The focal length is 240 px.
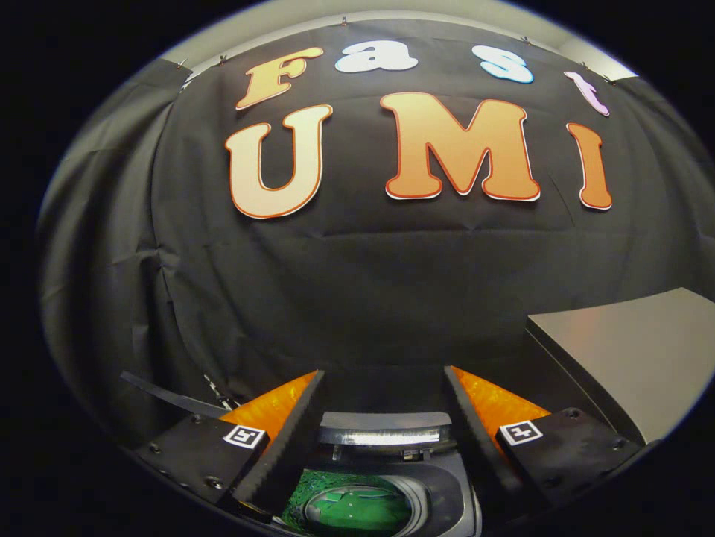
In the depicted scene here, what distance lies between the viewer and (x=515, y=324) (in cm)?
48.8

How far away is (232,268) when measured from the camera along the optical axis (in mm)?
602

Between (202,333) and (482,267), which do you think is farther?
(202,333)

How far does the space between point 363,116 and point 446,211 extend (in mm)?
337

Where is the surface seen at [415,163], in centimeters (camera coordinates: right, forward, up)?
(11.8, 46.3, 26.1)

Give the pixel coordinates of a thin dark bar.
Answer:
[167,394]

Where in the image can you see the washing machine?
(443, 477)

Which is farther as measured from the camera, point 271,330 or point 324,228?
point 271,330

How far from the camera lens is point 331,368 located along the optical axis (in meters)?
0.595

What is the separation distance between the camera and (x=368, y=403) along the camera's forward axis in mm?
601

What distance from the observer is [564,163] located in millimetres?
394

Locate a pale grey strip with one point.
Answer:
(383, 431)

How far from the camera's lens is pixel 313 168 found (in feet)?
1.663

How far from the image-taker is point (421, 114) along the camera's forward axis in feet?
1.437

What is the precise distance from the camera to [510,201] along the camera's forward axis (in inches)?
17.41

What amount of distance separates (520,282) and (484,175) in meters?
0.298

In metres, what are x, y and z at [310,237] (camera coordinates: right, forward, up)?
(-0.109, 0.537, 0.080)

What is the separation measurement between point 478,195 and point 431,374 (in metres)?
0.519

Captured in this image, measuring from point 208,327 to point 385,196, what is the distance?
68.9 cm
